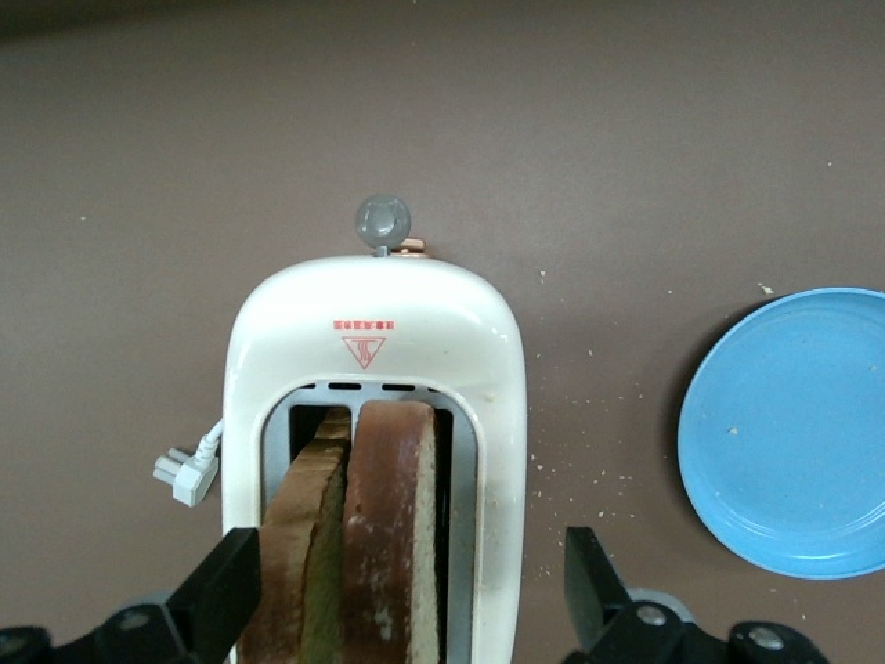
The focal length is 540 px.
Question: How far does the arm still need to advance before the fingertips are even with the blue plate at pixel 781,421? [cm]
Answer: Around 20.4 cm forward.

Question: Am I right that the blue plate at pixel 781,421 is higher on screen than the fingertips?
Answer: Yes.

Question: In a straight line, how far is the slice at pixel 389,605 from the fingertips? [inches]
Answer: 1.2 in.

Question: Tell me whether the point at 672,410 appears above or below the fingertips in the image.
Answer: In the image, the point at 672,410 is above the fingertips.

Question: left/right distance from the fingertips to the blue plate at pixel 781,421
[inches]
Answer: 9.5 in right or so.

